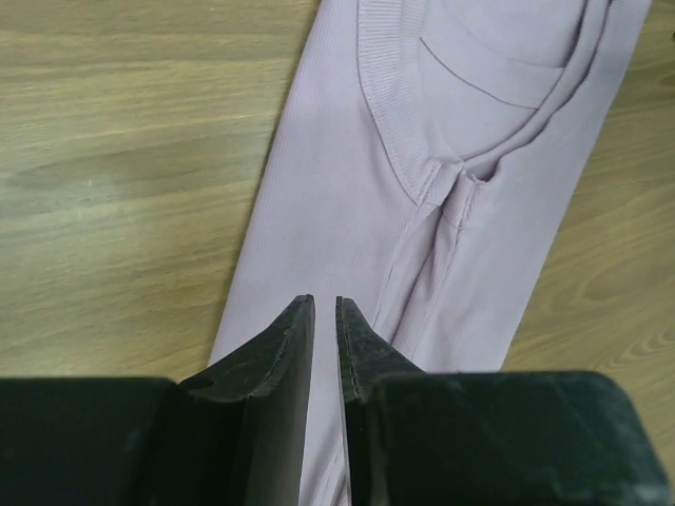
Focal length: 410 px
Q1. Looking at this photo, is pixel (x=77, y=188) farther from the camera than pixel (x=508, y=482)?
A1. yep

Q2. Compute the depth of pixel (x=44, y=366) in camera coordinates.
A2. 181 mm

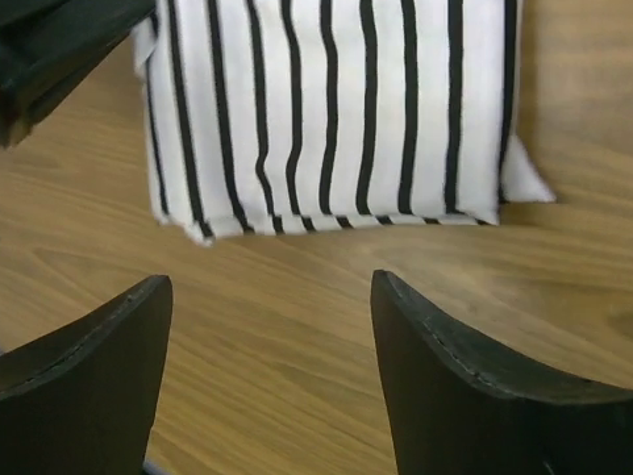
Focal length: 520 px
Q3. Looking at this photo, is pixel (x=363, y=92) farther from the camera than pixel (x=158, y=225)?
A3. nope

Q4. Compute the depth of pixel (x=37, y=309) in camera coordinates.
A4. 398 mm

